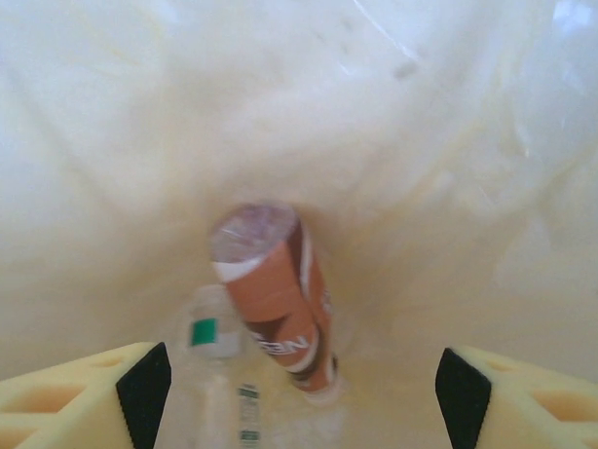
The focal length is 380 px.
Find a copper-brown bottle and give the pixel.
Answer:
[276,294]

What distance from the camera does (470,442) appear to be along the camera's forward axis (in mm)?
77

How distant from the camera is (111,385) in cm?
7.0

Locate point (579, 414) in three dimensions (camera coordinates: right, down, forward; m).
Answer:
(0.049, 0.033, 0.066)

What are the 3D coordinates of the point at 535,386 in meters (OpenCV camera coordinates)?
(0.044, 0.030, 0.070)

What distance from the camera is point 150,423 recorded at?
0.09m

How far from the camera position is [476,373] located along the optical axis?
75mm

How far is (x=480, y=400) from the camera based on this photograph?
0.237ft

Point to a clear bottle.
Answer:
(217,382)

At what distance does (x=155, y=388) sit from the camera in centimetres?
8.8

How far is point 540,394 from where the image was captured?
2.71 inches

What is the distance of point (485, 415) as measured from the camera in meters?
0.07
